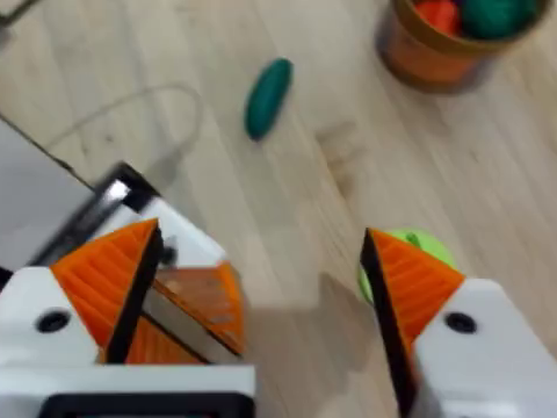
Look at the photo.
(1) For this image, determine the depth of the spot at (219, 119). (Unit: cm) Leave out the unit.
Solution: 44.8
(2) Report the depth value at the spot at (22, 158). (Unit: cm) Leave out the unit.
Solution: 18.6
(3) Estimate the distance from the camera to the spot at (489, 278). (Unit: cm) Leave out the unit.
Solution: 43.5
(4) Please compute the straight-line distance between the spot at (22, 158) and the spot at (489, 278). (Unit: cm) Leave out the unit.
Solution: 41.9
